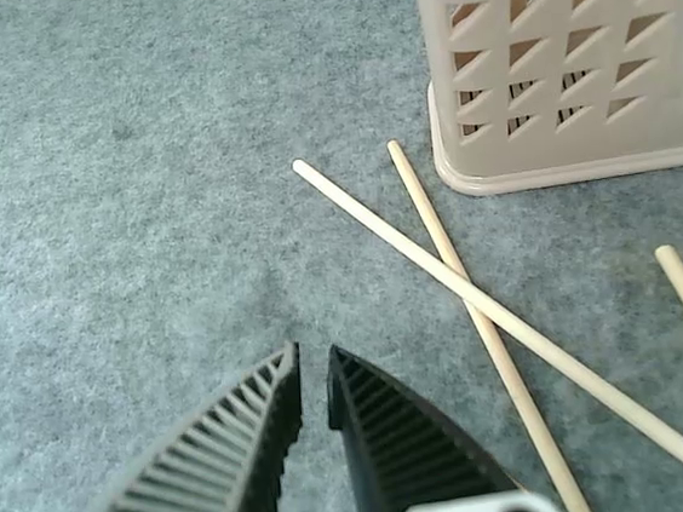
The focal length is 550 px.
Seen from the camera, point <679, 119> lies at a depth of 17 centimeters.
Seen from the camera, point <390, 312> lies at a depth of 19 centimeters.
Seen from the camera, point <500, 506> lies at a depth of 7 centimeters.
